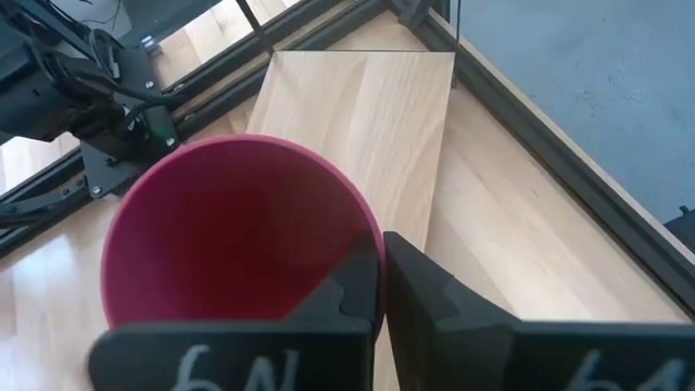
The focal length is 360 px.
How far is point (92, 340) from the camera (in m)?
0.377
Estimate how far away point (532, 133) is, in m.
0.324
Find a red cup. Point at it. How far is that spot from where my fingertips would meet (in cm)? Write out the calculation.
Where the fingertips would meet: pixel (380, 256), depth ≈ 10.9 cm
Red cup: pixel (242, 217), depth ≈ 13.2 cm
Ahead = object depth - fingertip depth = 13.2 - 10.9 = 2.3 cm
Right of the fingertips ≈ -4.9 cm
Down from the fingertips ≈ -1.0 cm
Distance = √(ahead² + right² + down²) = √(2.3² + (-4.9)² + (-1.0)²) = 5.5 cm
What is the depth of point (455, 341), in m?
0.053
